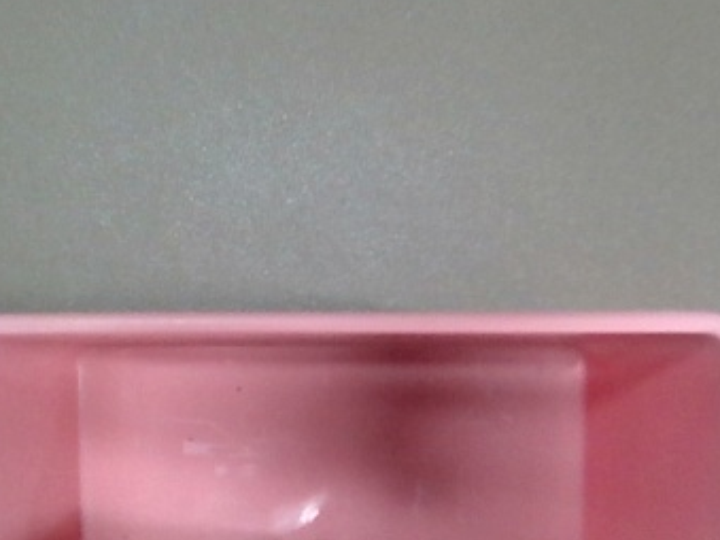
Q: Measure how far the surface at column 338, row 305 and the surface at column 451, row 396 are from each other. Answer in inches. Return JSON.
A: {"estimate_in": 1.4}
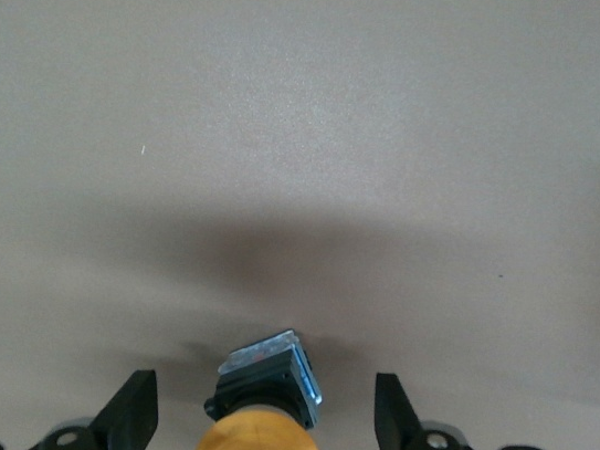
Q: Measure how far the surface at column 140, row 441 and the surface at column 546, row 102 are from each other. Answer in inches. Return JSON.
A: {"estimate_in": 8.3}
